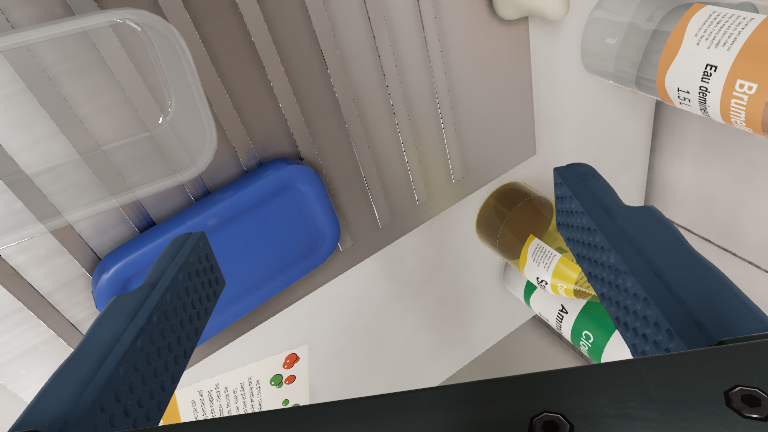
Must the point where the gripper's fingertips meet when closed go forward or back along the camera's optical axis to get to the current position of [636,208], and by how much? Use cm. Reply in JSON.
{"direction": "back", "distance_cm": 3.8}

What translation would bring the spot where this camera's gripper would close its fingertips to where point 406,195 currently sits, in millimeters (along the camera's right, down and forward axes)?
(21, -22, 294)

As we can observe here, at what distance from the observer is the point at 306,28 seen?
1.087ft

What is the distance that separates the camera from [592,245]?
0.389ft

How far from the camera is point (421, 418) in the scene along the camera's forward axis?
61 mm

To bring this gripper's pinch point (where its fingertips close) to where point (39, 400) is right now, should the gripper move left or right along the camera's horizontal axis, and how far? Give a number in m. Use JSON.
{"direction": "left", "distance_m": 0.064}

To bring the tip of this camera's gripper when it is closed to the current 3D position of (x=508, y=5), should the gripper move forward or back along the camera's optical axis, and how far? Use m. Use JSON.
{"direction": "forward", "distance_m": 0.232}

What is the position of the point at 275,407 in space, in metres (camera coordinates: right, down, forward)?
(-0.104, 0.183, 0.491)

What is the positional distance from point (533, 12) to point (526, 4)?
0.01 m

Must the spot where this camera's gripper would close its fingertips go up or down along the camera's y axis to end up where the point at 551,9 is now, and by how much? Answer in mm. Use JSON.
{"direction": "up", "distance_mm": 155}

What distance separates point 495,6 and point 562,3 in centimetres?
4.8

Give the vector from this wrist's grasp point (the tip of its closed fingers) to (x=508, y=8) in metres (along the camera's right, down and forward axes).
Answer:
(0.095, -0.161, 0.236)

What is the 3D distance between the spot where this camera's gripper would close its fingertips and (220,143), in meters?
0.22

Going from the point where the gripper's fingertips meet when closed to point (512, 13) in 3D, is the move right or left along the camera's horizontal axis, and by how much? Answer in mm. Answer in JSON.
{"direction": "right", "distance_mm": 100}

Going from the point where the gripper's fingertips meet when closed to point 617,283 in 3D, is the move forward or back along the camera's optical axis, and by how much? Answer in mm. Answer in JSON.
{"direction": "back", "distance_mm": 47}

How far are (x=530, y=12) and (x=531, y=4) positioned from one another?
0.055ft

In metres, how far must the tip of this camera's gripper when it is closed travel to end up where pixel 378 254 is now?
0.32

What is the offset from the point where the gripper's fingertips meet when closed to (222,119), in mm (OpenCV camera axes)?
(-102, -66, 177)

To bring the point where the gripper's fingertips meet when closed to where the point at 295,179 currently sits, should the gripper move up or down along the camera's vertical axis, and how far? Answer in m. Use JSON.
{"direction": "up", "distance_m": 0.029}

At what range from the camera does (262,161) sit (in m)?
0.36
